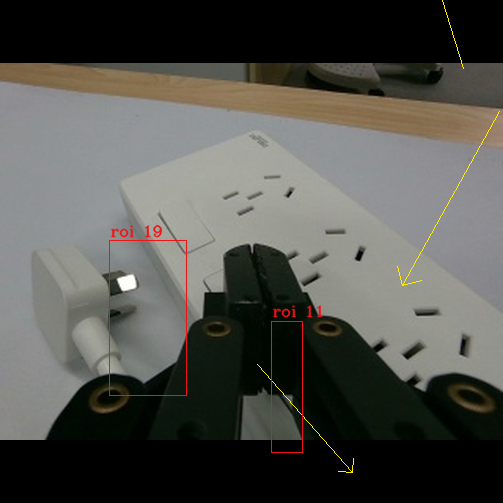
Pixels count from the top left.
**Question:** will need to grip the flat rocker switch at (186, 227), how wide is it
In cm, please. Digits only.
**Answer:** 1.4

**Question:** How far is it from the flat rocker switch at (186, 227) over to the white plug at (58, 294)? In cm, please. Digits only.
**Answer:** 5.6

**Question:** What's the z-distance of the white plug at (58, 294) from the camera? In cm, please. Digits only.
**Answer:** 11.4

